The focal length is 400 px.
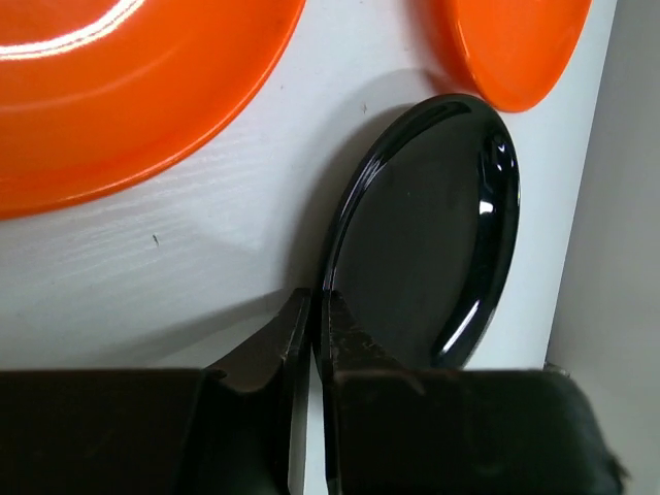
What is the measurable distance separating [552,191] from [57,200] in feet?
1.06

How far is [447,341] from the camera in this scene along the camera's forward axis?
0.22 m

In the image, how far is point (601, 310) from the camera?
17.46 inches

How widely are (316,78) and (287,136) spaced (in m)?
0.02

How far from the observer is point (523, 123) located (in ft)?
0.78

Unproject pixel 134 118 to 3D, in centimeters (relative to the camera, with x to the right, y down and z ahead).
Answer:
(-4.2, -2.9, 8.5)

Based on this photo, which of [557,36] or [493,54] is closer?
[493,54]

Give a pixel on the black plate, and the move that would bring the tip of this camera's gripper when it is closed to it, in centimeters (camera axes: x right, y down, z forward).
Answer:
[433, 237], offset (5.3, -2.4, 3.9)

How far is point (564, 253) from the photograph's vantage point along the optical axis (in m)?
0.38

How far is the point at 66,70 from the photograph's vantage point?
0.08 meters

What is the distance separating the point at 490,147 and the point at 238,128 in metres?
0.13

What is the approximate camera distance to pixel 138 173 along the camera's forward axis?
0.09 m

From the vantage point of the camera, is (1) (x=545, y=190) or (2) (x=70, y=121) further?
(1) (x=545, y=190)

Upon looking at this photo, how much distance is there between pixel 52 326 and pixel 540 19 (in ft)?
0.81

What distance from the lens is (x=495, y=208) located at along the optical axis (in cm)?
21.4

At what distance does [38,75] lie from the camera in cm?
7.7

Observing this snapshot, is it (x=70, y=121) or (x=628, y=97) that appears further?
(x=628, y=97)

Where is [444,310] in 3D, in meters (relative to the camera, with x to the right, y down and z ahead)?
(0.060, 0.031, 0.216)
